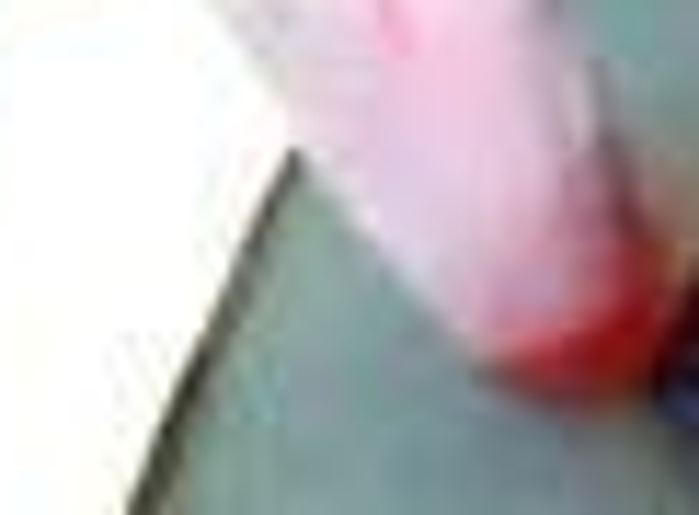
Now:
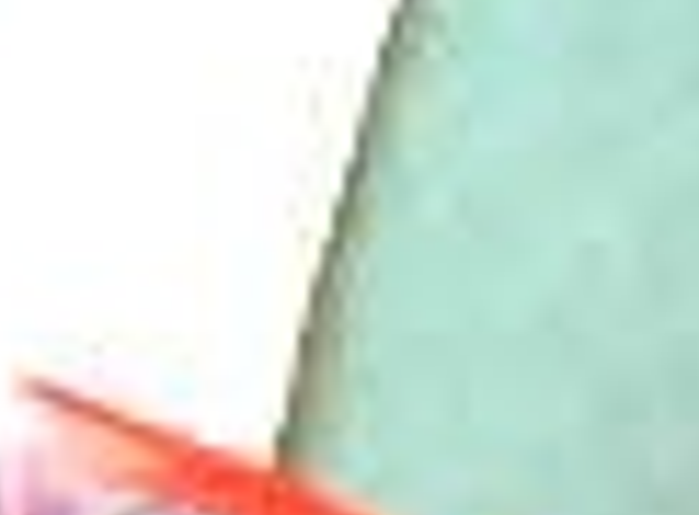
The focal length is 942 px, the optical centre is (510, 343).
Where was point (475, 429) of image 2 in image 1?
[339, 271]
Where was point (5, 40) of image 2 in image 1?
[60, 98]
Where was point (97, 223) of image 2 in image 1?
[114, 192]
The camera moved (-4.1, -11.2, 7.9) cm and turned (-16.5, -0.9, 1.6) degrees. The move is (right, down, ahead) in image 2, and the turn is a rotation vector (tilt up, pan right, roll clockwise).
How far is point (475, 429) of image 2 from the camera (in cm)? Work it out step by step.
Same point in image 1: (339, 271)
Lens distortion: small
Without the rotation = (339, 271) rotated by (16.5, 0.9, -1.6) degrees = (338, -10)
Shift in y = -10 - 429 = -439 px
Pixels from centre = -10 - 343 = -353 px
Depth = (focal length × move down - pixels from centre × move ahead) / shift = (942 × (-11.2) - (-353) × 7.9) / (-439) = (-10550.4 - (-2788.7)) / (-439) = -7761.7 / (-439) = 17.7 cm
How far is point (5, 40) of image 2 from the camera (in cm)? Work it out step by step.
Same point in image 1: (60, 98)
Lens distortion: too large to triangulate
Depth by eye ≈ 25.8 cm
